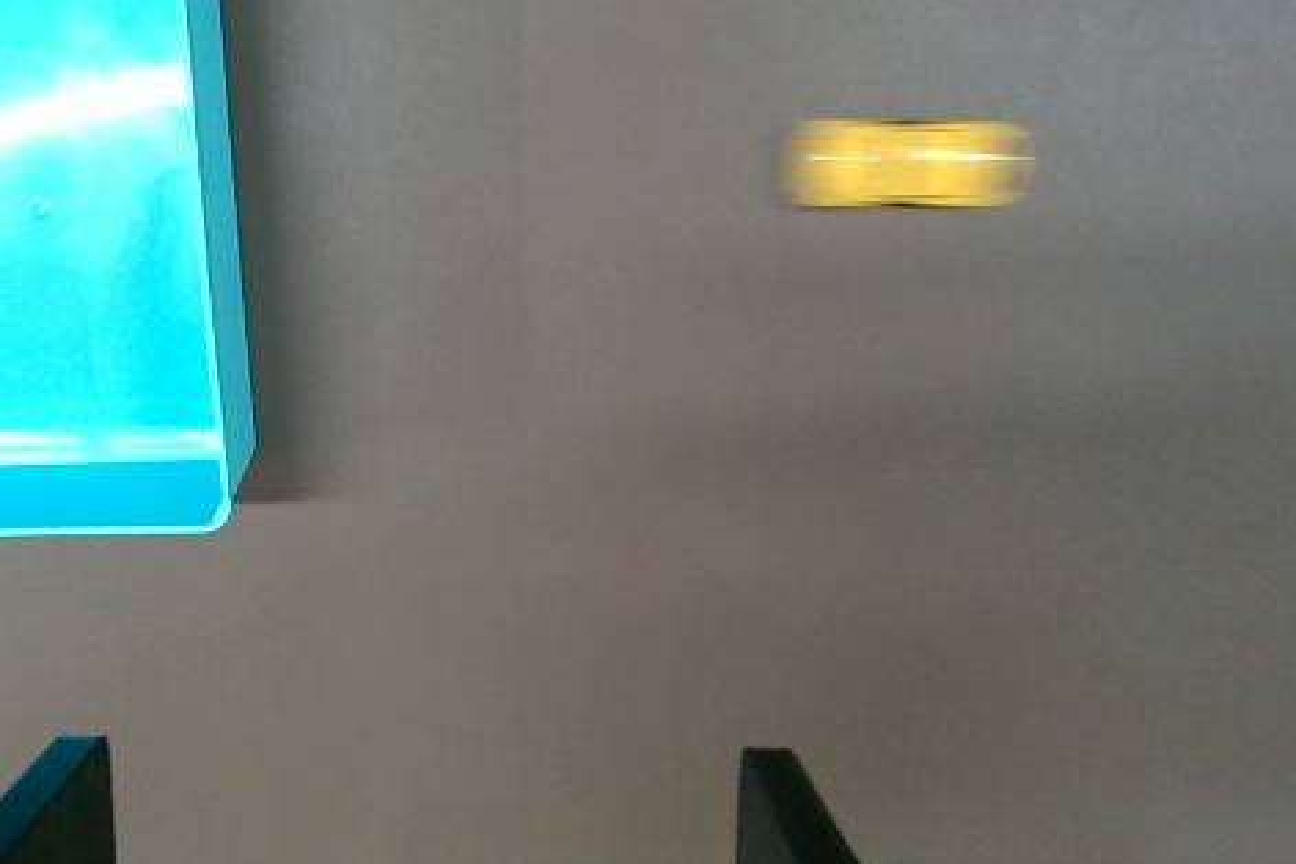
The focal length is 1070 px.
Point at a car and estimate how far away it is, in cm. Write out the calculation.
Location: (912, 163)
Edge pixels: (785, 165), (1035, 165)
Size in pixels = 1035 - 785 = 250 px
Actual size ≈ 14.0 cm
Depth = focal length × actual size / size in pixels = 1070 × 14.0 / 250 = 59.9 cm
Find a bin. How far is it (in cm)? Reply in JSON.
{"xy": [224, 260], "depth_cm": 56.5}
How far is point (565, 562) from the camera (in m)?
0.65
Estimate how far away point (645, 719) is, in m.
0.67
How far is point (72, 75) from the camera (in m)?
0.58
